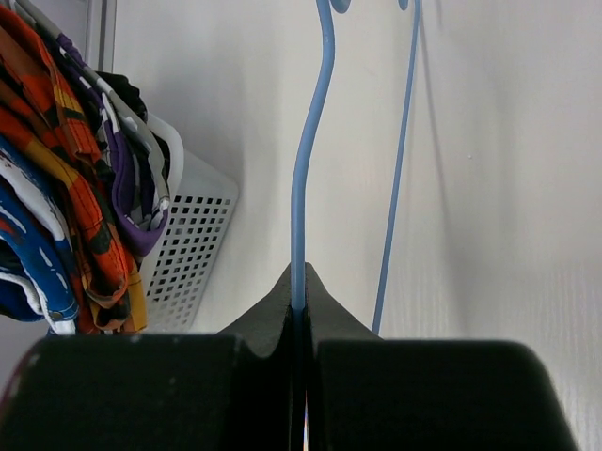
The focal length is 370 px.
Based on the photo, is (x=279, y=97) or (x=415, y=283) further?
(x=279, y=97)

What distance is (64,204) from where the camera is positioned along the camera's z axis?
0.239 metres

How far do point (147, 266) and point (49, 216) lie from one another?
96mm

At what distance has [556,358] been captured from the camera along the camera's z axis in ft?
0.686

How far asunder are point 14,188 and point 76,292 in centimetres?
7.5

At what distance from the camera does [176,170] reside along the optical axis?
29.1cm

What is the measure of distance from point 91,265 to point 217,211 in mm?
140

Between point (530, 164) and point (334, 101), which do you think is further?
point (334, 101)

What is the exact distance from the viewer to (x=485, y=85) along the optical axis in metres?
0.247

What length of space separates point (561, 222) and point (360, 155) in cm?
15.0

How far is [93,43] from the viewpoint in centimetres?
62.6

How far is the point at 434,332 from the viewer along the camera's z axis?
0.834 ft

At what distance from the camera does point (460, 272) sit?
24.7 centimetres

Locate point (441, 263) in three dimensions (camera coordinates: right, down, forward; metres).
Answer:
(0.095, 0.025, 0.255)

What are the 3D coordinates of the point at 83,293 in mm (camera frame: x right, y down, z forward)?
(-148, 44, 243)

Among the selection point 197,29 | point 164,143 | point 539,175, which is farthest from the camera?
point 197,29

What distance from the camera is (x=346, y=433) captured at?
30 millimetres

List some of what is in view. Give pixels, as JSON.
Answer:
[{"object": "blue hanger", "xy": [300, 216]}]
